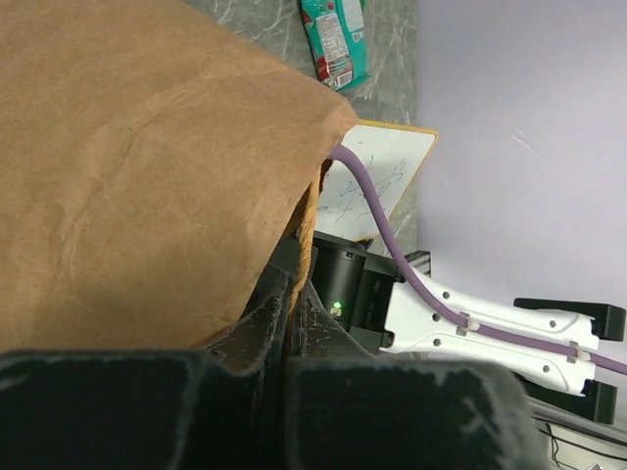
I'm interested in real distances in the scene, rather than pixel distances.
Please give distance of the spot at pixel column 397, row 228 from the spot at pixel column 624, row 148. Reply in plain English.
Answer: Around 413 millimeters.
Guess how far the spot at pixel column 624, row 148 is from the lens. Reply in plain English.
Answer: The depth is 650 millimeters.
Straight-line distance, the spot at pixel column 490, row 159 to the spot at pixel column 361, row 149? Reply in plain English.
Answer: Close to 442 millimeters.
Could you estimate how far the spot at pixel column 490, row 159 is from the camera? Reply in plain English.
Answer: 797 millimeters from the camera.
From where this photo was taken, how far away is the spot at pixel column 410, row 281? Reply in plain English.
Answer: The depth is 258 millimeters.
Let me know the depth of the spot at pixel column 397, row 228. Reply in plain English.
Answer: Around 812 millimeters.
